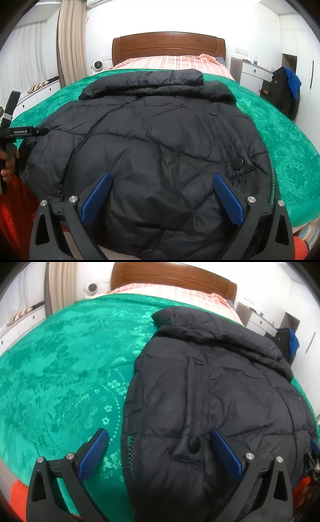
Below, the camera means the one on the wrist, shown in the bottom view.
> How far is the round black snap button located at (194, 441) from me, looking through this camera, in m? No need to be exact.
0.09 m
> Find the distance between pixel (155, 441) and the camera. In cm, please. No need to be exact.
9 cm
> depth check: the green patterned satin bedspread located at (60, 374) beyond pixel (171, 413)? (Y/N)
Y
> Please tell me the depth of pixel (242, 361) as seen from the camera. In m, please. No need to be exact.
0.19 m
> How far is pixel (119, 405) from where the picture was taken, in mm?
142 mm
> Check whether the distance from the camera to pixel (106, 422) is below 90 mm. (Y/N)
N
